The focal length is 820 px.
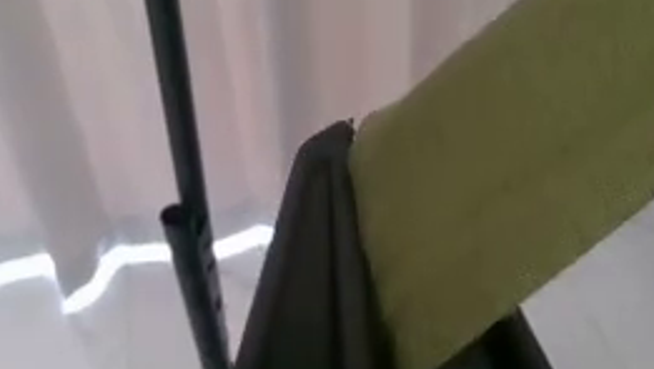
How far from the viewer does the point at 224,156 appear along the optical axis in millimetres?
1392

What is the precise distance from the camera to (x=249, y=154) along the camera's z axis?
1.401 meters

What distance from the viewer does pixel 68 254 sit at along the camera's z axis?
1.410 m

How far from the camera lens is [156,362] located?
4.436ft

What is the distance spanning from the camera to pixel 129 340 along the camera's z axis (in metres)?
1.383

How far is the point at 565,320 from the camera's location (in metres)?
1.411

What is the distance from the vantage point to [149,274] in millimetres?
1473

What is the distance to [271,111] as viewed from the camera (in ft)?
4.326
